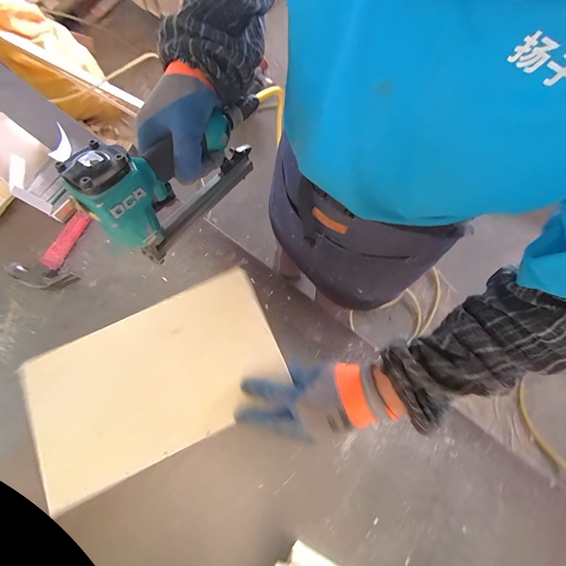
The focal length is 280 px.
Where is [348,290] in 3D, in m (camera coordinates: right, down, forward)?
(0.149, 0.016, 0.642)

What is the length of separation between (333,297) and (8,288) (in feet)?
2.347

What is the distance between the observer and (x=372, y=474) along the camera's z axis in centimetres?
46.8

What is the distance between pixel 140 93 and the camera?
1535 millimetres

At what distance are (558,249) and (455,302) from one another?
4.022ft

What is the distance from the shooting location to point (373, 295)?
0.614m

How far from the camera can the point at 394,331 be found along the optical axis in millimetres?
1253

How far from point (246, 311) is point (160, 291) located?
22.8 centimetres

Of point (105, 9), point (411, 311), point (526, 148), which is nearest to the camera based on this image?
point (526, 148)

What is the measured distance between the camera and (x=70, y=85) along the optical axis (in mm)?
1272

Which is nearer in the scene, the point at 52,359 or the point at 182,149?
the point at 182,149

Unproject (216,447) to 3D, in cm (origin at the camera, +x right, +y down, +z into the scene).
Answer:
(-11.6, 28.6, 48.8)

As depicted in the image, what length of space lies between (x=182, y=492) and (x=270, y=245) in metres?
1.125

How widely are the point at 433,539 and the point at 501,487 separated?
143 mm

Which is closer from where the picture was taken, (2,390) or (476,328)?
(476,328)

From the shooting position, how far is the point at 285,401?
36.5 centimetres

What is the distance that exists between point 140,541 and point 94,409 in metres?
0.259

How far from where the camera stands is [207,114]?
30.7 cm

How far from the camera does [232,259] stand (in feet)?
1.919

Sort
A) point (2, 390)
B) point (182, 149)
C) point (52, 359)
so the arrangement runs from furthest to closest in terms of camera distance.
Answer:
point (2, 390) → point (52, 359) → point (182, 149)

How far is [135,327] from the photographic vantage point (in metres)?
0.416

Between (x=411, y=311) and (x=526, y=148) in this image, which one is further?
(x=411, y=311)

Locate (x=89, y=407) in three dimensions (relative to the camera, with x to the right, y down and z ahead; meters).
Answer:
(-0.270, 0.173, 0.391)
